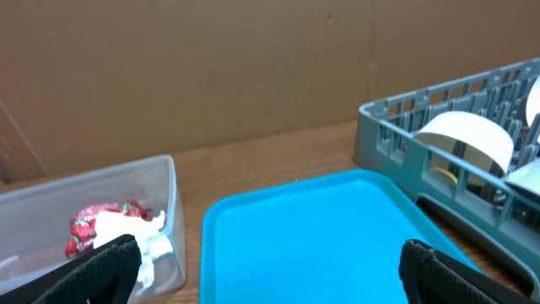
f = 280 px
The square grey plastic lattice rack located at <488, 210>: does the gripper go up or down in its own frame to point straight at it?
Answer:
Down
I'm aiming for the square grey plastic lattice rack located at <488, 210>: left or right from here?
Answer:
Right
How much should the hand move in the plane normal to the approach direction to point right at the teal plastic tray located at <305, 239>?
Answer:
4.7 centimetres to the right, 19.9 centimetres down
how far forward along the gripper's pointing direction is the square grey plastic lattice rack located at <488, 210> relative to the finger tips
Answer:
17.4 centimetres
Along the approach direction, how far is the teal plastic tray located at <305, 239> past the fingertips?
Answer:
21.4 centimetres
